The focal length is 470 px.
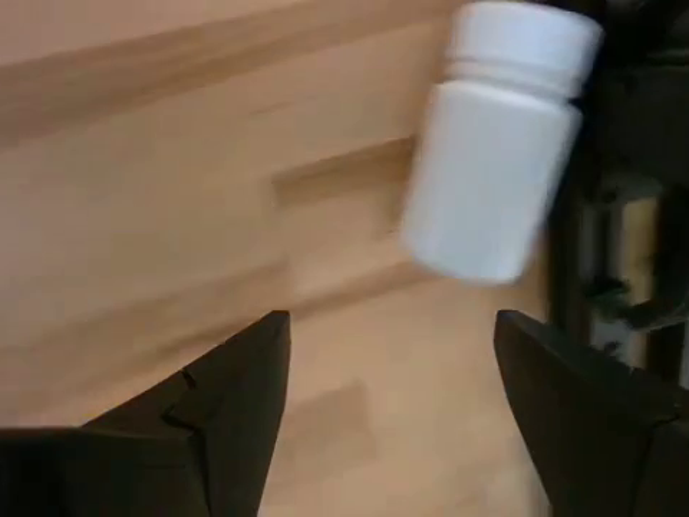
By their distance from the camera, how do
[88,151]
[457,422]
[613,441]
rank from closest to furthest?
[613,441]
[88,151]
[457,422]

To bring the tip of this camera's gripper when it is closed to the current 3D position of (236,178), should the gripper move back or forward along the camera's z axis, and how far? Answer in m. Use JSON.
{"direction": "forward", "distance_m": 0.028}

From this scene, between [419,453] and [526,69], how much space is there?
15.6 centimetres

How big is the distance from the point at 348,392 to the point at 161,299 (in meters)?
0.076

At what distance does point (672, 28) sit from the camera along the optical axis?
0.109m

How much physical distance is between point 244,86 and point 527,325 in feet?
0.309

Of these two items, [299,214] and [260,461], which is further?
[299,214]

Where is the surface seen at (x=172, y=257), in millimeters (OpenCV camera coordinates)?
(-51, 0, 141)

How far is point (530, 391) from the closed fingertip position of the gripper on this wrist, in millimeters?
30

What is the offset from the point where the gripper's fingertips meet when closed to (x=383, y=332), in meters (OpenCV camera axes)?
(0.000, 0.009, 0.062)

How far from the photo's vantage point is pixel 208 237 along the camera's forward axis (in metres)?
0.141

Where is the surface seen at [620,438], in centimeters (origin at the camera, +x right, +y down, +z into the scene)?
(3.9, 2.5, 6.3)

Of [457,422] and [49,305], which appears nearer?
[49,305]

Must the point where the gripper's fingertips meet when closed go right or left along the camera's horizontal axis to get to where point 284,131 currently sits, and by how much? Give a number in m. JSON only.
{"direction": "left", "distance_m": 0.031}

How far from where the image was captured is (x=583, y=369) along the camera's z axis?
0.242 ft

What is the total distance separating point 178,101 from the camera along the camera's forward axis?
0.125 metres

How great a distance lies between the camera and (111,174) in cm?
12.8

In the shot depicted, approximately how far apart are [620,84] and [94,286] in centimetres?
15.3

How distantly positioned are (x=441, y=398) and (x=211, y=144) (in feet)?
0.432

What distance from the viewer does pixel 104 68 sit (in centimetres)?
11.8

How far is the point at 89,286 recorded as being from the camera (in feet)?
0.454

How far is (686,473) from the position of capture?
2.07 inches

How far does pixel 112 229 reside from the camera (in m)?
0.134

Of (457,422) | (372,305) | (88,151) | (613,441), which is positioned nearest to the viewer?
(613,441)

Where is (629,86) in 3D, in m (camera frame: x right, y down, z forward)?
(0.069, -0.042, 0.110)

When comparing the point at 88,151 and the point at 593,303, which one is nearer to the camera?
the point at 88,151

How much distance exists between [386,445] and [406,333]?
0.054 meters
